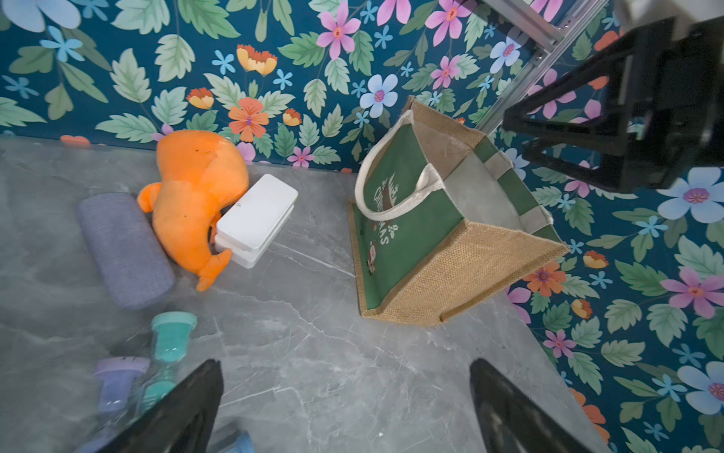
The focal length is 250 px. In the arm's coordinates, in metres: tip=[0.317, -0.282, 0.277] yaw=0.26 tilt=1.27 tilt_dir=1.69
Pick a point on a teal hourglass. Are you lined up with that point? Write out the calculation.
Teal hourglass: at (171, 341)
Spot straight below the gripper: (245, 448)
Gap right in the image ≈ -0.103 m
Gap up in the image ≈ 0.078 m
Image right, in the arm's axes = (cos(yaw), sin(yaw)) = (cos(0.26), sin(0.26)) = (0.966, 0.257)
Image up, in the arm's axes = (-sin(yaw), cos(yaw)) = (-0.257, 0.966)
Move = gap right * image right + gap up * image up = -0.103 * (0.966, 0.257) + 0.078 * (-0.257, 0.966) = (-0.120, 0.049) m
Target = tip + move = (0.317, -0.282) + (-0.120, 0.049) = (0.197, -0.233) m
Distance to move = sqrt((-0.120)^2 + 0.049^2) = 0.130 m
Lined up (within 0.02 m)? 0.130 >= 0.02, so no
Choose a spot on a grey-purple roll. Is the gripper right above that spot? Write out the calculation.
Grey-purple roll: at (125, 251)
Spot straight below the gripper: (245, 448)
Gap right in the image ≈ -0.184 m
Gap up in the image ≈ 0.155 m
Image right, in the arm's axes = (cos(yaw), sin(yaw)) = (cos(0.26), sin(0.26)) = (0.966, 0.257)
Image up, in the arm's axes = (-sin(yaw), cos(yaw)) = (-0.257, 0.966)
Move = gap right * image right + gap up * image up = -0.184 * (0.966, 0.257) + 0.155 * (-0.257, 0.966) = (-0.218, 0.102) m
Target = tip + move = (0.317, -0.282) + (-0.218, 0.102) = (0.099, -0.180) m
Distance to move = sqrt((-0.218)^2 + 0.102^2) = 0.241 m
Lined up (within 0.02 m)? 0.241 >= 0.02, so no
